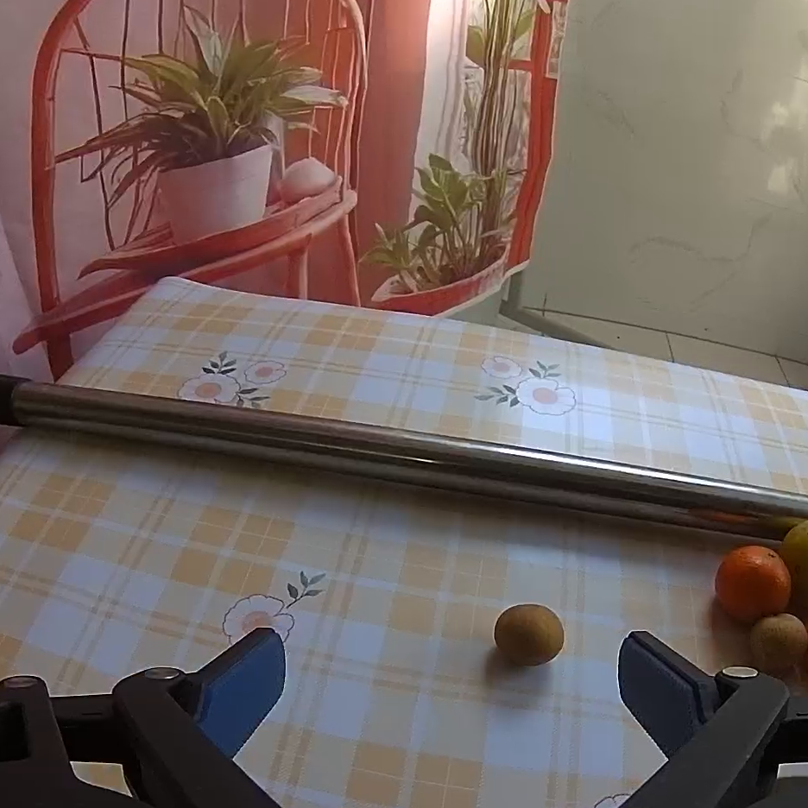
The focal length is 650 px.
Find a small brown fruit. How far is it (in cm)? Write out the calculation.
Position in the image: (529, 634)
Endpoints: (493, 635), (564, 635)
Apparent span = 564 - 493 = 71 px
Real span ≈ 3.0 cm
Depth = focal length × real span / apparent span = 650 × 3.0 / 71 = 27.5 cm
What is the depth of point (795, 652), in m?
0.263
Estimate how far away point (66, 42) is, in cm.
36.5
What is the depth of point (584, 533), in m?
0.327
